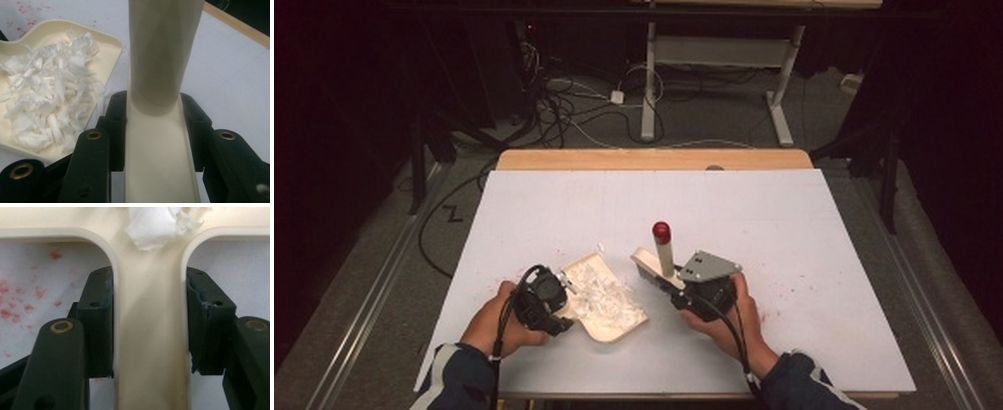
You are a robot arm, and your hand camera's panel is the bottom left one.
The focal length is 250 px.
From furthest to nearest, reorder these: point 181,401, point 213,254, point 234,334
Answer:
point 213,254 → point 181,401 → point 234,334

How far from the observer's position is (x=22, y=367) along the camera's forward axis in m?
0.062

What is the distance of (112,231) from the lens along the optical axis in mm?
95

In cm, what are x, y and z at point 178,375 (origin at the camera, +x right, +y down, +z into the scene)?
(1.6, 2.5, 9.3)

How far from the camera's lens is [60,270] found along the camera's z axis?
4.34 inches

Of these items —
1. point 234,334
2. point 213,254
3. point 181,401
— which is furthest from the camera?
point 213,254

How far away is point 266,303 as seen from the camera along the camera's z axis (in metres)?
0.116

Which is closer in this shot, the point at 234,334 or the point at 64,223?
the point at 234,334

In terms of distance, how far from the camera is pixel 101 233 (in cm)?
9.5

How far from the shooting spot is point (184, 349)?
0.086 metres

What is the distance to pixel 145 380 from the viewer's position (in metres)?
0.096

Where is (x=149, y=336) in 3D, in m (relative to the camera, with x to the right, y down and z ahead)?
(0.005, 0.010, 0.095)

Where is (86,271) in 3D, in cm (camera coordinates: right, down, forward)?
(-2.1, -1.6, 11.1)

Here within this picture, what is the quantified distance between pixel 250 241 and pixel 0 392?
112 millimetres

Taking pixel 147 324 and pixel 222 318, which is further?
pixel 147 324

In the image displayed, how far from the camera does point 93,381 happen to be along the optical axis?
0.377 ft

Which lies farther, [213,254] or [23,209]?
[213,254]

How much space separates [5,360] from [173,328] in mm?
77

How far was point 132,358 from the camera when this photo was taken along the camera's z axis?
0.094 m

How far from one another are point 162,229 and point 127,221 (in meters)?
0.014

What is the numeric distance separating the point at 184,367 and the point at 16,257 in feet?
0.275

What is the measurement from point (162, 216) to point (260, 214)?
0.041 metres

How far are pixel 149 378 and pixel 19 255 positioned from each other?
7.6 cm
